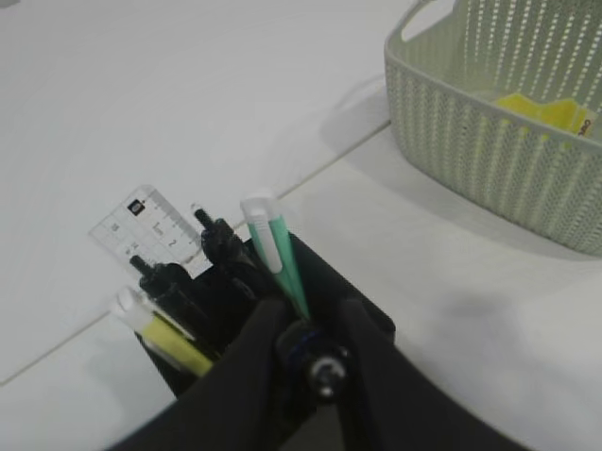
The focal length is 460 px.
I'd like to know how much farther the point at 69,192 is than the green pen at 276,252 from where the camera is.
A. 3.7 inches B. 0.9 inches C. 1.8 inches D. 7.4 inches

D

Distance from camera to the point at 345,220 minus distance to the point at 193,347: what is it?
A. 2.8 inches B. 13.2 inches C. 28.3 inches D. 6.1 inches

D

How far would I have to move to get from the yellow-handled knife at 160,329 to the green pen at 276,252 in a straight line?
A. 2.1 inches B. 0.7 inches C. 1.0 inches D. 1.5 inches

A

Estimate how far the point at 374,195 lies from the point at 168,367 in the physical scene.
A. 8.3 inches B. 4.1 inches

A

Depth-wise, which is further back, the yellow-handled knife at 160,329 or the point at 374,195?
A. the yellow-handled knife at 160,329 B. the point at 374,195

B

